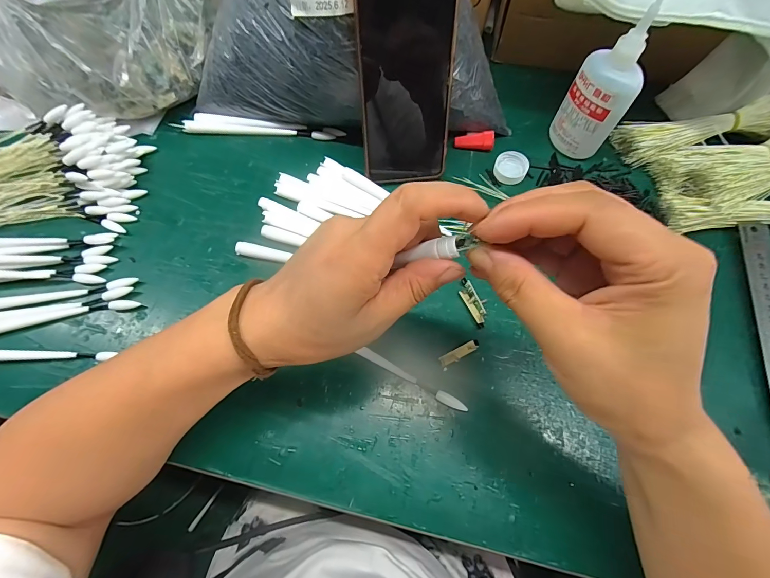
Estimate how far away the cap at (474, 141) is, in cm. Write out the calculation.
Endpoints: (453, 141), (495, 141)
Real size ~ 4.4 cm
Size in pixels = 495 - 453 = 42 px
Focal length ~ 360 px
Distance = focal length * real size / size in pixels = 360 * 4.4 / 42 = 37.7 cm
